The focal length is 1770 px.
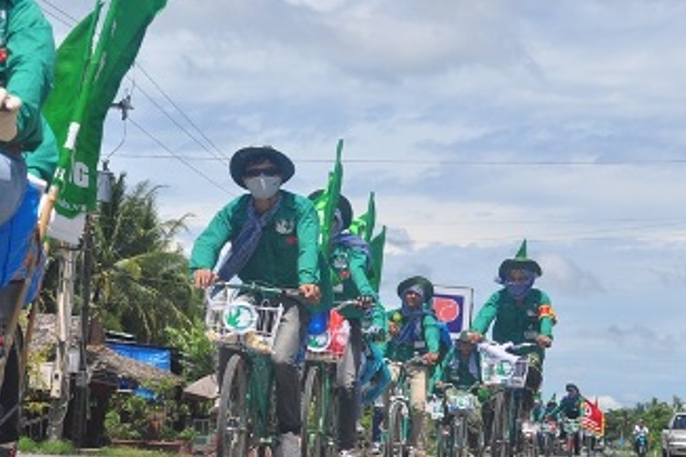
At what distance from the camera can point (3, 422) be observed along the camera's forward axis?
23.4 feet

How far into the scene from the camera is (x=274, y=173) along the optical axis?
453 inches

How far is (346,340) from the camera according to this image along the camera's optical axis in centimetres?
1362

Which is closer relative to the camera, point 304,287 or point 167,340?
point 304,287

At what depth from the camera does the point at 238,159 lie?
11.5 meters

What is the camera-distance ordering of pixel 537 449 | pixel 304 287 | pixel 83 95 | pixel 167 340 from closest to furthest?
pixel 304 287 < pixel 83 95 < pixel 537 449 < pixel 167 340

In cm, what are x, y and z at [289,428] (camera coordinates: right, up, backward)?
(-35, -131, -1152)

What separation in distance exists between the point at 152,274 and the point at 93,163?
41332 mm

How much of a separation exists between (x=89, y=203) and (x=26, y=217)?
908 centimetres

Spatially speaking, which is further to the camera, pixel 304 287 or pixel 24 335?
pixel 304 287

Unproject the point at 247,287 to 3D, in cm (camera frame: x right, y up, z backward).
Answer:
(-60, -37, -1106)

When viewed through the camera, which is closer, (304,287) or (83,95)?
(304,287)

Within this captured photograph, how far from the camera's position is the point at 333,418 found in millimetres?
13126

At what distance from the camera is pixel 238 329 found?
10.8m

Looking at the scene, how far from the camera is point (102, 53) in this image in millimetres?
15690

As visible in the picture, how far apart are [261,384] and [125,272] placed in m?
44.5

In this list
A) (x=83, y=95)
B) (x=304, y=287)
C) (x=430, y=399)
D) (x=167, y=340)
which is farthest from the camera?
(x=167, y=340)

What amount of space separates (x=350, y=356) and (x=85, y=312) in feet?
93.3

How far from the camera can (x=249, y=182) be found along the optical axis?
11523 mm

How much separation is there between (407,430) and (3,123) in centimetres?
1240

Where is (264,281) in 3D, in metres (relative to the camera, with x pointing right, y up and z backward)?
(-0.52, -0.35, -11.73)

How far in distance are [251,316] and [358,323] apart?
364 centimetres

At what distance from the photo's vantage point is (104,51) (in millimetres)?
15738
